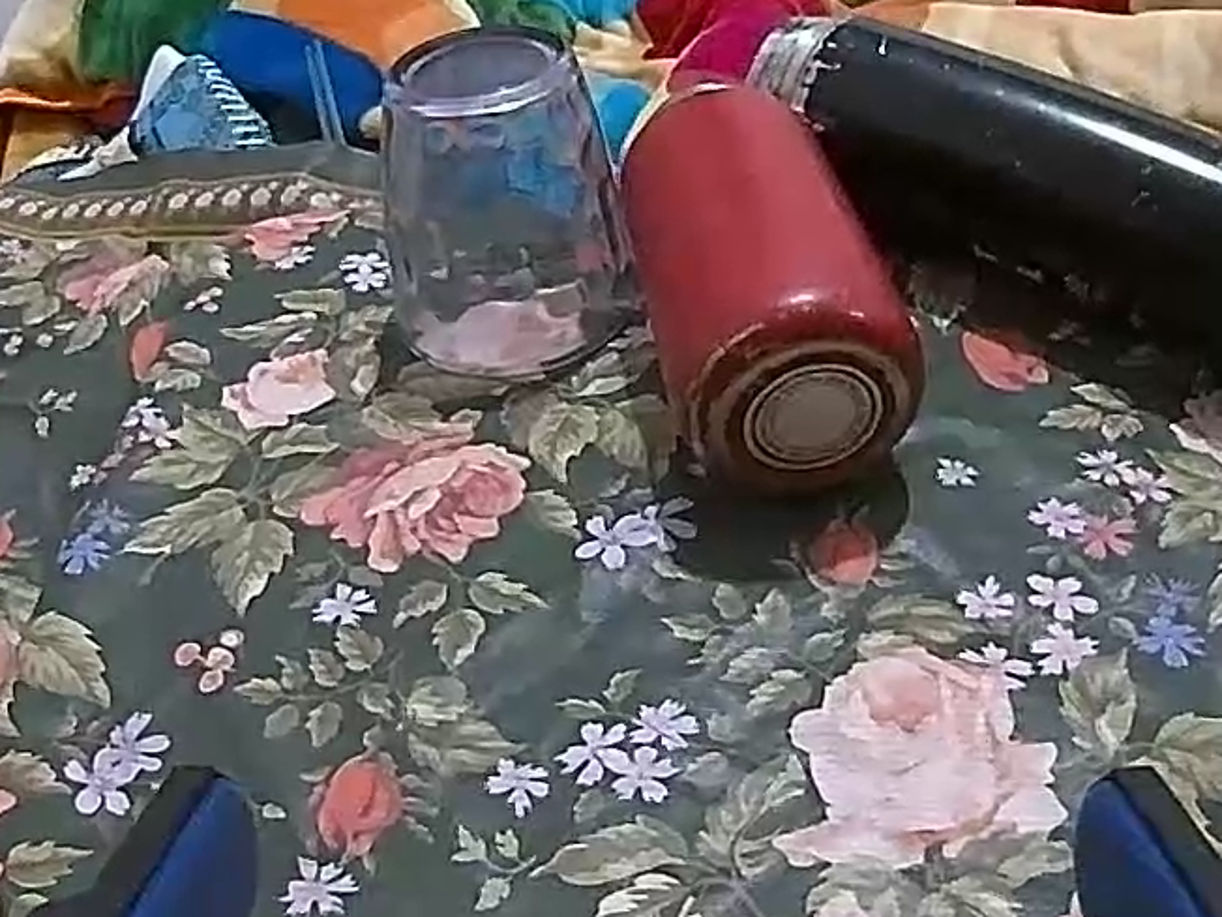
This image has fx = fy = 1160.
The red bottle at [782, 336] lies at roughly 23.7 cm from the camera.
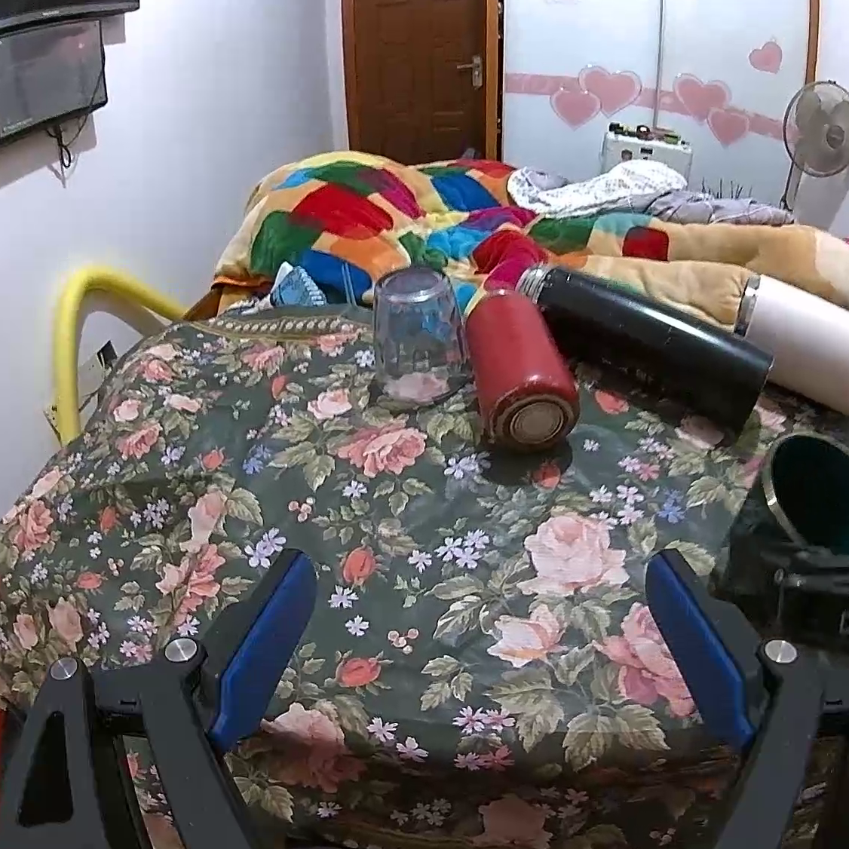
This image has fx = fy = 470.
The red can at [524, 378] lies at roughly 25.3 cm from the camera.
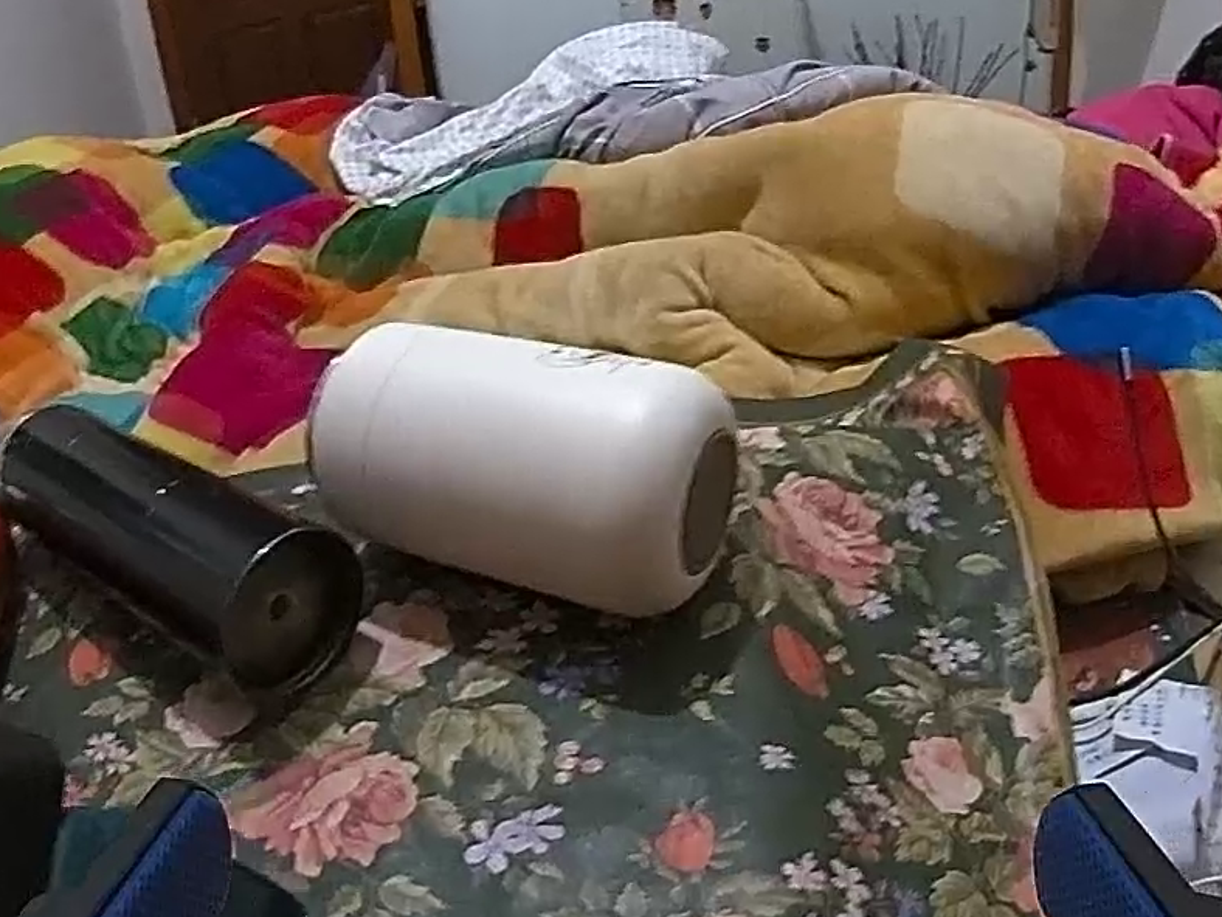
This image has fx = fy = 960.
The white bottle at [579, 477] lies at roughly 27.3 cm from the camera.
